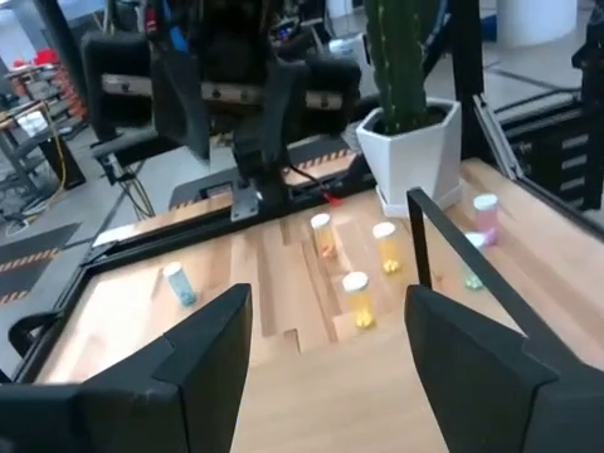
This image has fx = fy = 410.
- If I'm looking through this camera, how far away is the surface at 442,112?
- Around 579 millimetres.
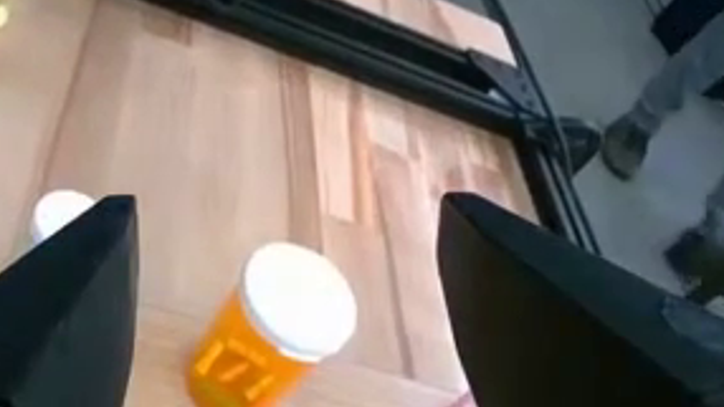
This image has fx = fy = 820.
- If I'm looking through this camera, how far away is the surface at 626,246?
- Around 2312 millimetres.
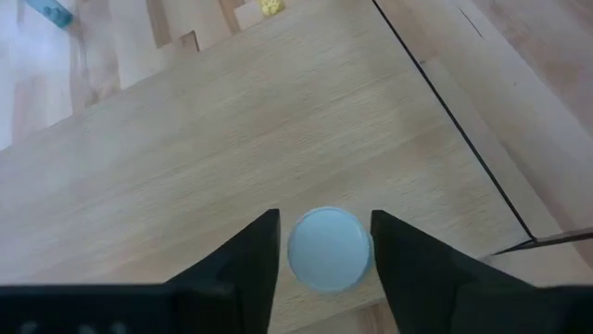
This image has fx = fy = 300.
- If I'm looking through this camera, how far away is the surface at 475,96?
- Around 207 millimetres.
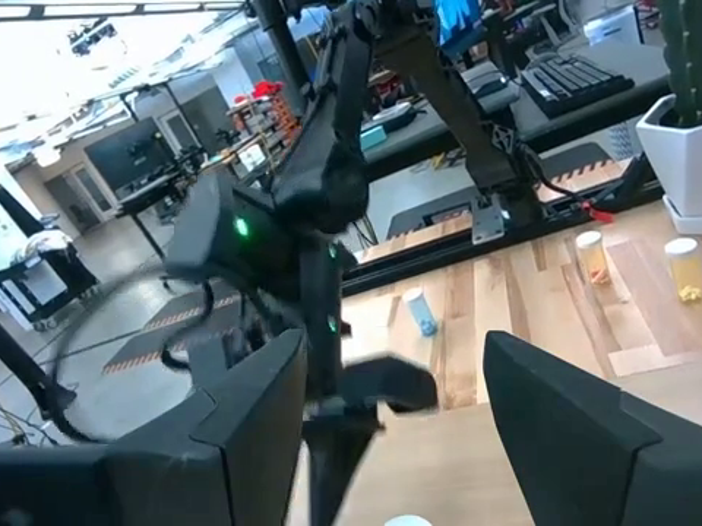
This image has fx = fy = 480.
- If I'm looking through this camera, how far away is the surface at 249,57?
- Around 4966 millimetres.
